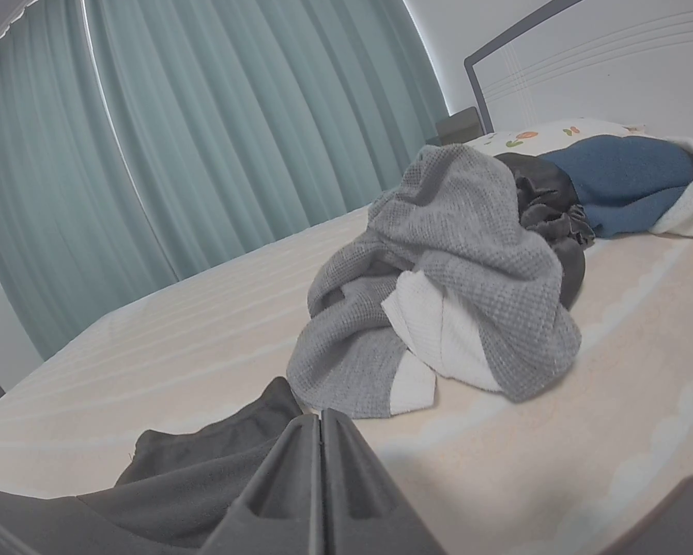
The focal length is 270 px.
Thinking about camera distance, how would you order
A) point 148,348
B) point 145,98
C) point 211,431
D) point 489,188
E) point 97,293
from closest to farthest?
1. point 211,431
2. point 489,188
3. point 148,348
4. point 145,98
5. point 97,293

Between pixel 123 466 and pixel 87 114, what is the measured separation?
182.5 cm

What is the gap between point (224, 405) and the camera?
0.189m

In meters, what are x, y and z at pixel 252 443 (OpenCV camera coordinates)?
(-0.051, 0.094, 0.130)

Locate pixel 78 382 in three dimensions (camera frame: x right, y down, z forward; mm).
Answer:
(-473, 193, 318)

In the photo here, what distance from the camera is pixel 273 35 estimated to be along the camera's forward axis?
101.1 cm

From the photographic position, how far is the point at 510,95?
79.4 centimetres

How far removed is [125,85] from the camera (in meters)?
0.932

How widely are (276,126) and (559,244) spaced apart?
52.00 inches

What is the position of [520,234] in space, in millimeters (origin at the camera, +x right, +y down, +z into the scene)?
(102, -25, 144)

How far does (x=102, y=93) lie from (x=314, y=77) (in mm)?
1193

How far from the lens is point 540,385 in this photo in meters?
0.110

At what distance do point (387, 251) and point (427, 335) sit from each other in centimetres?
8.8

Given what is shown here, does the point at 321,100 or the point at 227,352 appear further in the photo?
the point at 321,100

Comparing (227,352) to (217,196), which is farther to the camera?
(217,196)

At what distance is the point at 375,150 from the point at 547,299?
1.367 m

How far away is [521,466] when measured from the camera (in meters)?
0.091

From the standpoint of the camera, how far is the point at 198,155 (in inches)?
44.85

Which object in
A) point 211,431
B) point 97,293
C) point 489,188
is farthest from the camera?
point 97,293

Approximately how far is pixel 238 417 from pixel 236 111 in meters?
1.390

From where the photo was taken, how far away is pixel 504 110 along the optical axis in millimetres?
862

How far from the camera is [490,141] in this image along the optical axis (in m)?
0.598
